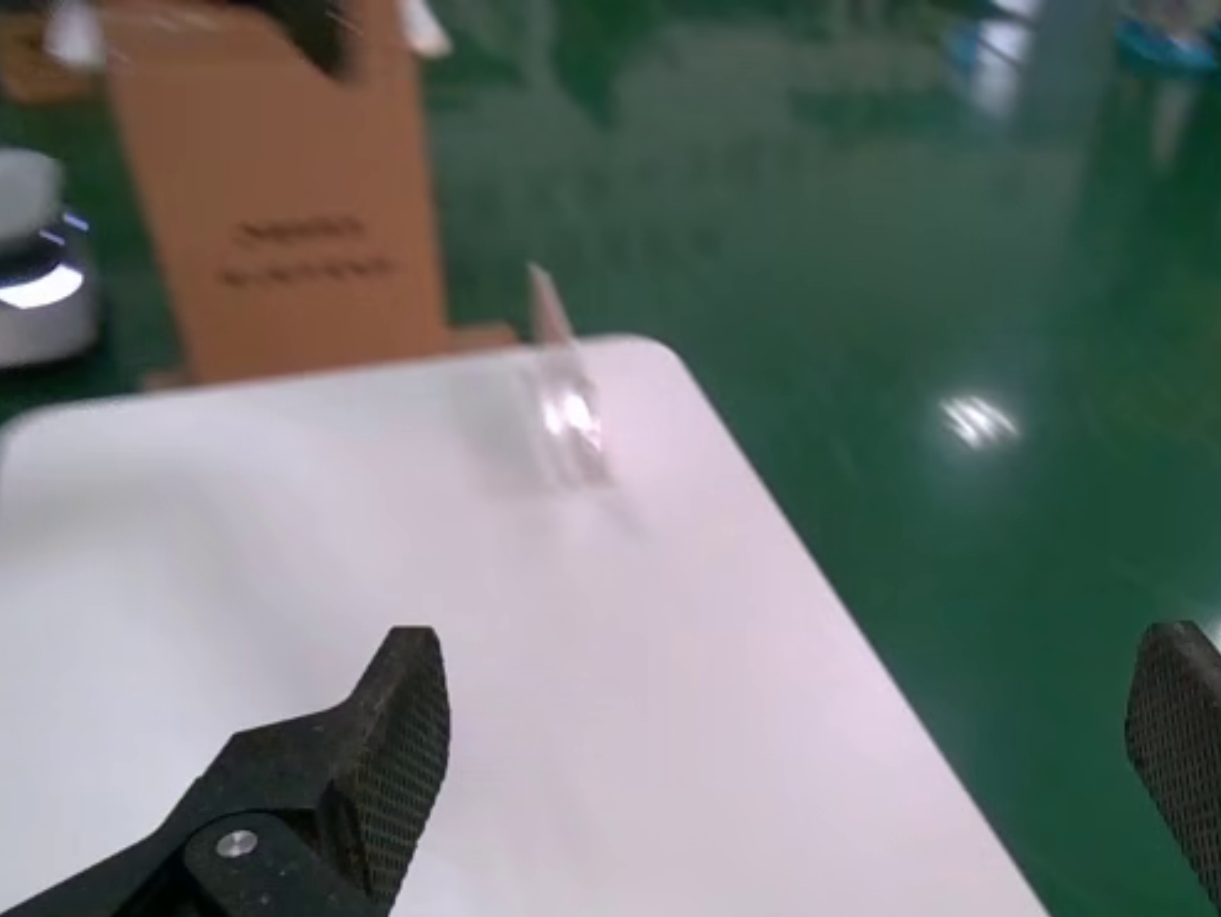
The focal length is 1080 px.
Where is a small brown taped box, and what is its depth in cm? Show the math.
Location: (270, 149)
Endpoints: (147, 219), (424, 142)
Span in pixels = √((424 − 147)² + (219 − 142)²) = 288 px
Actual span ≈ 28.1 cm
Depth = focal length × actual span / span in pixels = 1080 × 28.1 / 288 = 105.4 cm
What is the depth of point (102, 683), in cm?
64.9
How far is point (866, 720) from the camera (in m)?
0.671
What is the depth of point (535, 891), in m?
0.599
